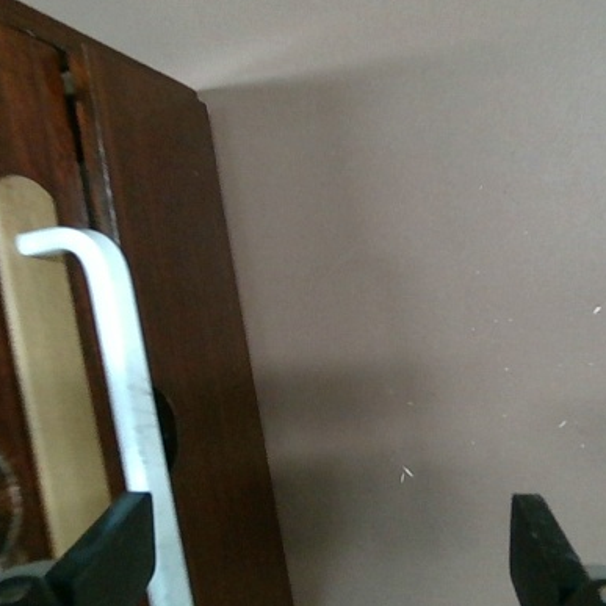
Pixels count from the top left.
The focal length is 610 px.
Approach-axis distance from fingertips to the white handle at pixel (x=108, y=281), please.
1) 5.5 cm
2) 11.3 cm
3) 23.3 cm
1) 5.5 cm
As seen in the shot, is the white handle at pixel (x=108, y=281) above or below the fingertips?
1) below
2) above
2) above
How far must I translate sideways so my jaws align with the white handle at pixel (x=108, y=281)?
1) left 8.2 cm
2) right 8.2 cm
1) left 8.2 cm
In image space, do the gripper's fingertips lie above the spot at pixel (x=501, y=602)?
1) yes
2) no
1) yes
